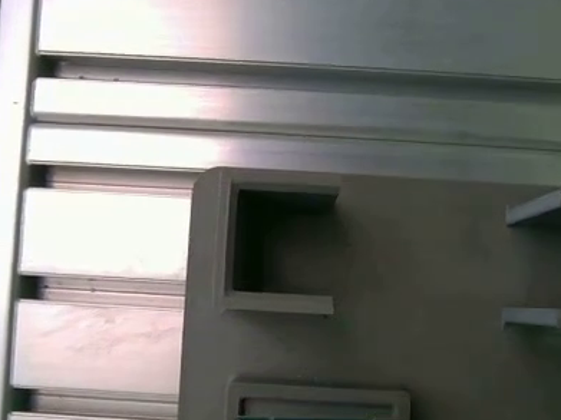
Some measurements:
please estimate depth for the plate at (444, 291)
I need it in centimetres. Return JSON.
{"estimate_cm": 19.0}
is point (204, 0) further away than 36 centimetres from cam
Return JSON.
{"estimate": false}
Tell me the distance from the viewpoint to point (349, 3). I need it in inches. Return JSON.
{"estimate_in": 8.4}
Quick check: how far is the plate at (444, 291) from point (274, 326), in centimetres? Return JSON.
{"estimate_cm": 5.8}
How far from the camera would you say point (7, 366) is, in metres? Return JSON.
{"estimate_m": 0.196}
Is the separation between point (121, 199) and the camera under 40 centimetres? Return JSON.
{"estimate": true}
